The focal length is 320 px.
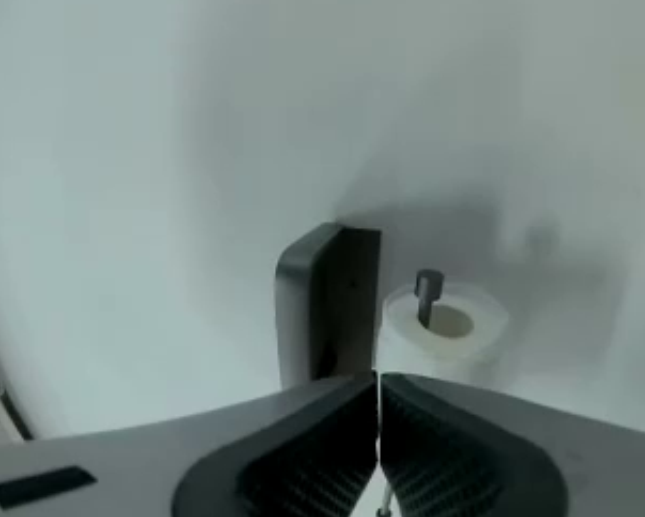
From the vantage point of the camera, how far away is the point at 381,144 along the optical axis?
246mm

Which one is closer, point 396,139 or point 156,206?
point 396,139

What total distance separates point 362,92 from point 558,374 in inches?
12.78

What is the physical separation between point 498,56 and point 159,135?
0.338 metres

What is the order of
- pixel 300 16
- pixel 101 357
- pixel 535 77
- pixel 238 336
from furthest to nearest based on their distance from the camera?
pixel 101 357 → pixel 238 336 → pixel 300 16 → pixel 535 77

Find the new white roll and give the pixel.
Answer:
(447, 321)

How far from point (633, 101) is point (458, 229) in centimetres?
18.3

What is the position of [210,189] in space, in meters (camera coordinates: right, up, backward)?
(-0.114, 0.067, -0.317)

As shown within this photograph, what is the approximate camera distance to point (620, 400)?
24.7 centimetres

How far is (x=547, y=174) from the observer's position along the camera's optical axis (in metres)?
0.208

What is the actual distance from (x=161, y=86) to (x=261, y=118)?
0.134 m

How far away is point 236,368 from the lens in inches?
15.13

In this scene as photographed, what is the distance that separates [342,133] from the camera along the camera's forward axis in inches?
9.99

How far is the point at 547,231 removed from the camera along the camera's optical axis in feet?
0.734

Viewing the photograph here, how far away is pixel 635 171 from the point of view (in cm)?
18.1

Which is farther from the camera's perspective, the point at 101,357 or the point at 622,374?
the point at 101,357

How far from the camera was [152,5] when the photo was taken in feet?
0.919

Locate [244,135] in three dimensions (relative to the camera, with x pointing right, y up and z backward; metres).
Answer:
(-0.075, 0.112, -0.286)
